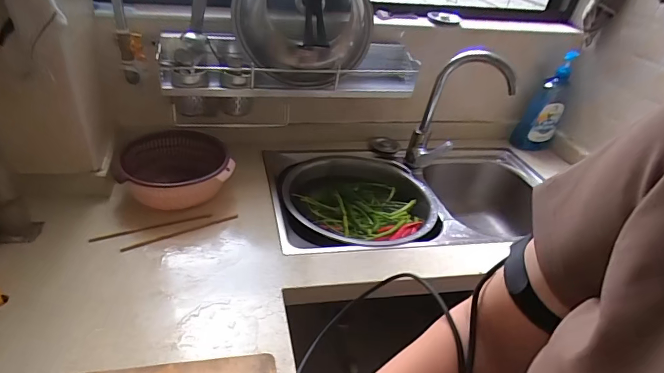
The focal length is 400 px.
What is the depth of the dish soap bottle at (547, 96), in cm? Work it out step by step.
Edges: (579, 51), (523, 150)
Actual size ≈ 31.5 cm
Apparent size = sqrt((579 - 523)^2 + (150 - 51)^2) = 114 px
Depth = focal length * actual size / apparent size = 400 * 31.5 / 114 = 110.5 cm
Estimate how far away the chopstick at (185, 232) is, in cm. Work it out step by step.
Edges: (120, 251), (238, 215)
Actual size ≈ 24.7 cm
Apparent size = sqrt((238 - 120)^2 + (251 - 215)^2) = 123 px
Depth = focal length * actual size / apparent size = 400 * 24.7 / 123 = 80.3 cm
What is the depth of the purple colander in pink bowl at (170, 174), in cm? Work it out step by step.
Edges: (118, 166), (235, 166)
Actual size ≈ 26.4 cm
Apparent size = 235 - 118 = 117 px
Depth = focal length * actual size / apparent size = 400 * 26.4 / 117 = 90.3 cm
